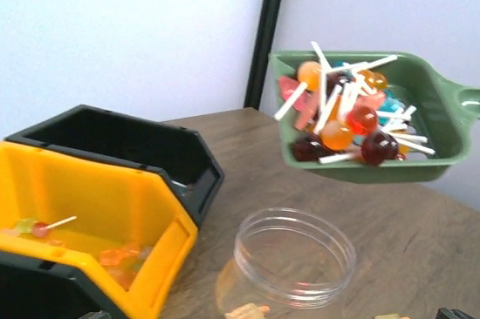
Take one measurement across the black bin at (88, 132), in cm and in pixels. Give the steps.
Physical size ≈ 18.5 cm
Opposite edges: (56, 115), (218, 188)
Size in the image = √((218 - 56)² + (188 - 115)²) = 178 px
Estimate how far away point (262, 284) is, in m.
0.16
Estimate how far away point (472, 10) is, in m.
0.53
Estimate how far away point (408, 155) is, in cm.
18.0
